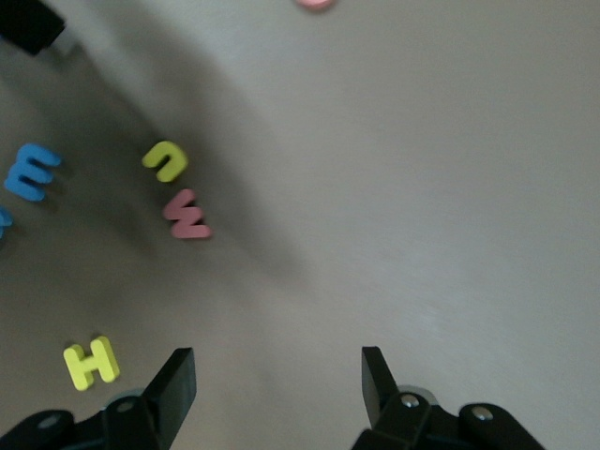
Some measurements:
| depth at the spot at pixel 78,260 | 261 mm. |
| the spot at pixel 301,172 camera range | 263 mm. |
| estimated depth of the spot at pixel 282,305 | 267 mm. |
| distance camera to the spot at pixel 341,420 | 273 mm. |
